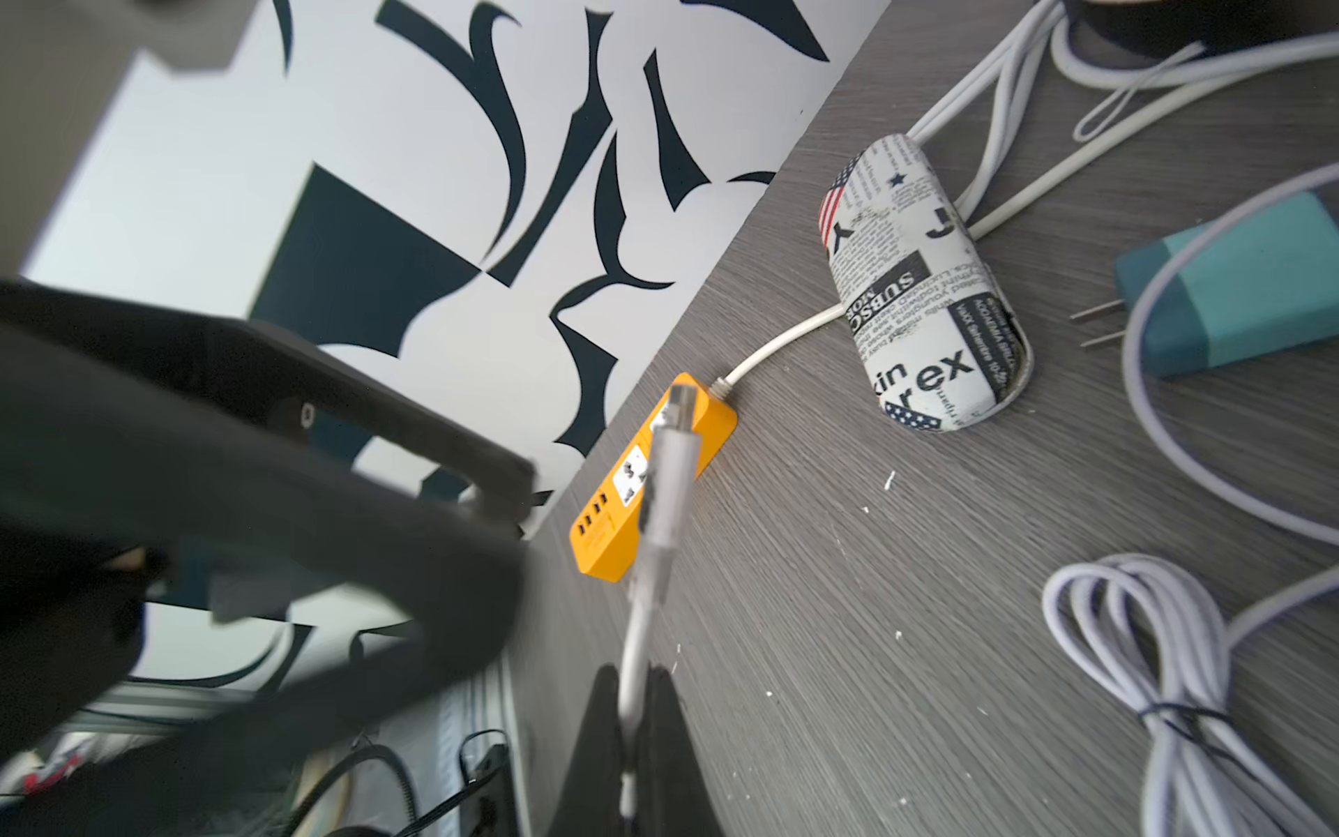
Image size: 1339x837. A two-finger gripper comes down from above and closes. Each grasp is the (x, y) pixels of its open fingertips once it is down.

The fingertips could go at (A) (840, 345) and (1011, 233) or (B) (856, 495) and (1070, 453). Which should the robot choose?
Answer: A

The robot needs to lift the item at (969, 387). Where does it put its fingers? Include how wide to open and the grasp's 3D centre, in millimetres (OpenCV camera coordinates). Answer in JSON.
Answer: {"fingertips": [[839, 330], [1001, 232]], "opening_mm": 80, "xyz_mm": [137, -65, 239]}

